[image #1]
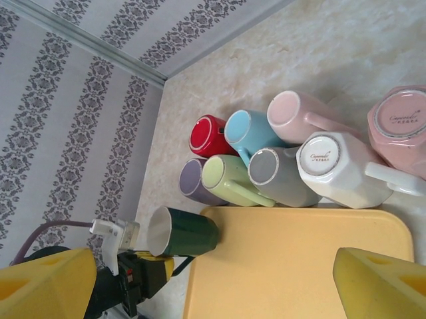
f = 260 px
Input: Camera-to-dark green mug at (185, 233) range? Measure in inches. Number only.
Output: 16.8
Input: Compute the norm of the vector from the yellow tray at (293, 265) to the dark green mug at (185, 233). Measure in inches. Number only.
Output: 6.8
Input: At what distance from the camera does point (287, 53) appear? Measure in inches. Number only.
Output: 20.3
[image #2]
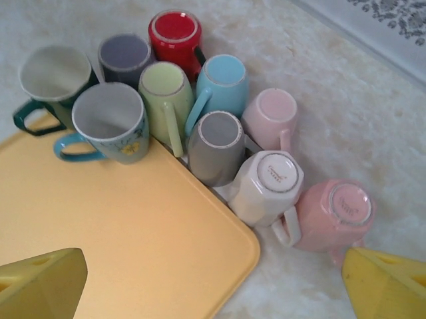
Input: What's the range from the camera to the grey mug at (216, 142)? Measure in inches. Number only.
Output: 11.9
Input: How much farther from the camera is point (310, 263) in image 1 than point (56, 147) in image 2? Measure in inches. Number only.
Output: 2.2
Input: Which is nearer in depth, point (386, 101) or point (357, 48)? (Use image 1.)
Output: point (386, 101)
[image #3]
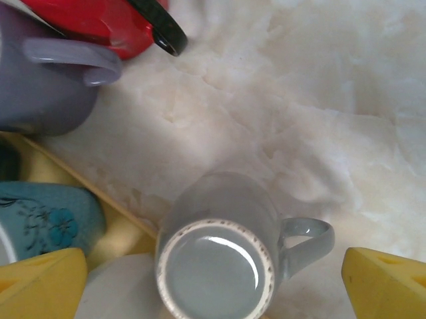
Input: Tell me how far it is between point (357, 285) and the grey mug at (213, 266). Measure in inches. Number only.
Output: 2.2
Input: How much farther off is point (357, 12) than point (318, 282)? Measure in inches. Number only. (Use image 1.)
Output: 2.9
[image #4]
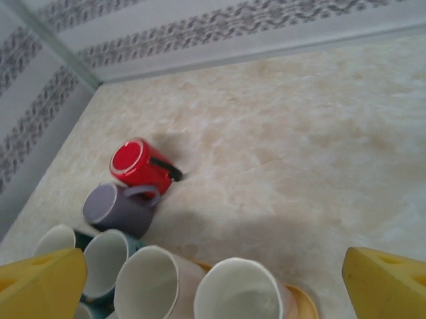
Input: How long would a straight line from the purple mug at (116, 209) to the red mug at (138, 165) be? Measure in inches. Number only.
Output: 3.1
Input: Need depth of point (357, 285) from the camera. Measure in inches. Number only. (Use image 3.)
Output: 3.4
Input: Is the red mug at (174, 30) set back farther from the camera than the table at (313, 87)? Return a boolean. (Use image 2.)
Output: false
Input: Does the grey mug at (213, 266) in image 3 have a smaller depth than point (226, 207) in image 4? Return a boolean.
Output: true
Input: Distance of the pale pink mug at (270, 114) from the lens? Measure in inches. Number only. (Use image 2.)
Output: 12.7
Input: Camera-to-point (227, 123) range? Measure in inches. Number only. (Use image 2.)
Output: 12.3
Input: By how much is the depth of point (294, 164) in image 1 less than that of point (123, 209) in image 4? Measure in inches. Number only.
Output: 2.9
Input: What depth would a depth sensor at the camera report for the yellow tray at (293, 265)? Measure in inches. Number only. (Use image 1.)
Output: 14.9
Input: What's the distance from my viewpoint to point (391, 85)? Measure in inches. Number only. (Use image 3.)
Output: 7.9
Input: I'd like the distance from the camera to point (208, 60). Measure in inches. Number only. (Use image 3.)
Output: 8.4
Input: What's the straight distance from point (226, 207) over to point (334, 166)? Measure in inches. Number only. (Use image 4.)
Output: 6.8
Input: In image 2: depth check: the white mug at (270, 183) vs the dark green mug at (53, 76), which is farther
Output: dark green mug
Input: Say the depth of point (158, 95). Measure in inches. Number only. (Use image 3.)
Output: 8.6
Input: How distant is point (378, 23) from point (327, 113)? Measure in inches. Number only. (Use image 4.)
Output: 8.5
